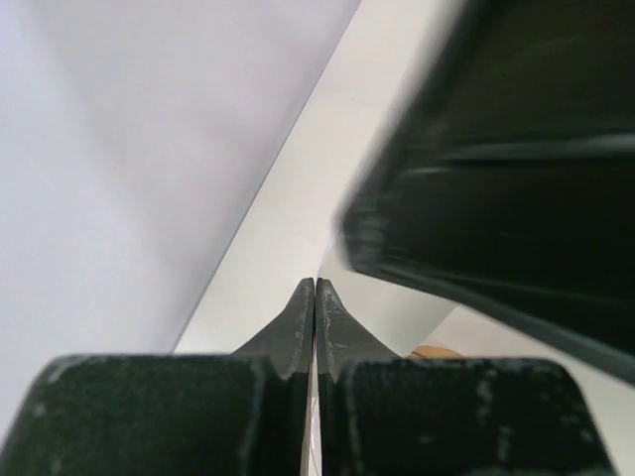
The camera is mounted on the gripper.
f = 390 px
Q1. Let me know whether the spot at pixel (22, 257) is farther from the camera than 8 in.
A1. Yes.

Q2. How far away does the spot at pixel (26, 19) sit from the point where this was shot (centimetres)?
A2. Roughly 41.9 cm.

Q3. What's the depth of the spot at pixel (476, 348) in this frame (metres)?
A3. Roughly 0.414 m.

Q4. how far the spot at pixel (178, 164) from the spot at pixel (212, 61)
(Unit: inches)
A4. Roughly 6.3 in.

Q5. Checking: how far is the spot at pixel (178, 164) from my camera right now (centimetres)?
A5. Roughly 60.0 cm.

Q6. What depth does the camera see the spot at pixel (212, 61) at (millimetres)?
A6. Roughly 569 mm.

